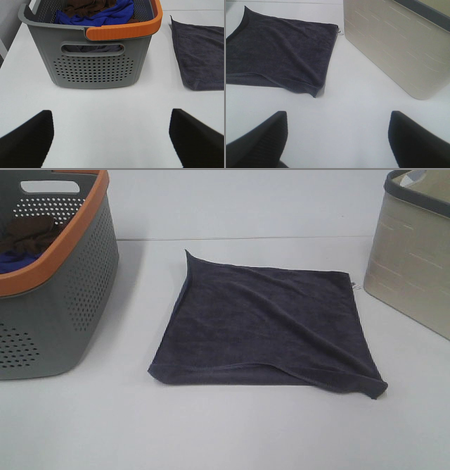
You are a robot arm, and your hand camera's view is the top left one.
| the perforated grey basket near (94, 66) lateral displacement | 33mm to the left |
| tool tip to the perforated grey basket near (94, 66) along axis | 251mm |
